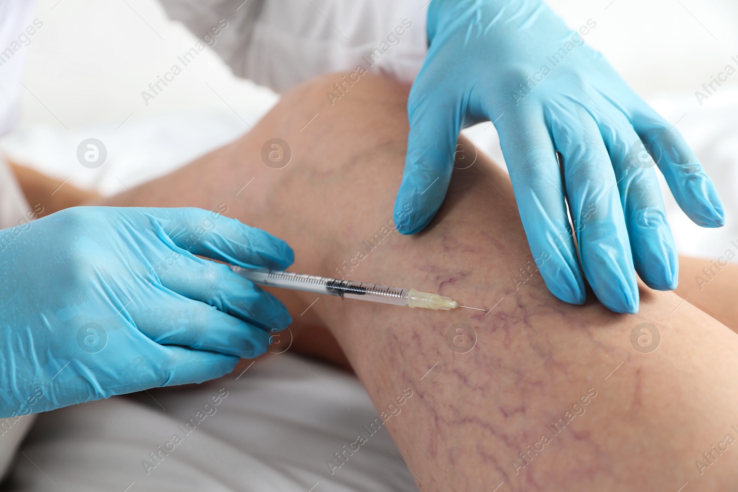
Question: Estimate the syringe near (346, 289)'s real width, not how big it looks in the image. Give it in mm.
Answer: 6mm

Question: Sanity check: how long is the syringe hub near (430, 300) really, in mm?
Answer: 18mm

Question: What is the distance between the syringe hub near (430, 300) and the syringe near (346, 289), measured point to point, in mm?
Answer: 36mm

